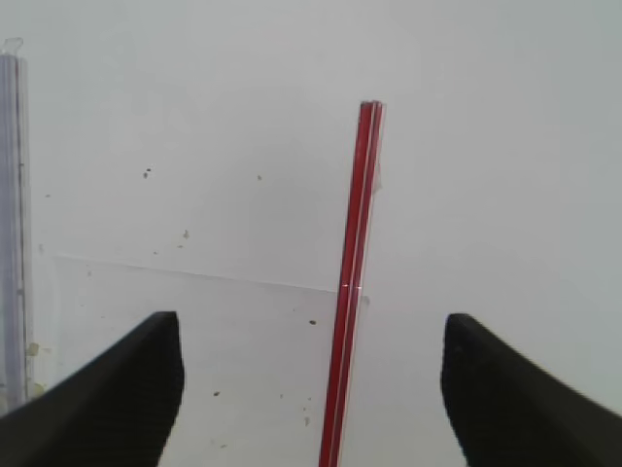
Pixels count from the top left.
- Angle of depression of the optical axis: 75°
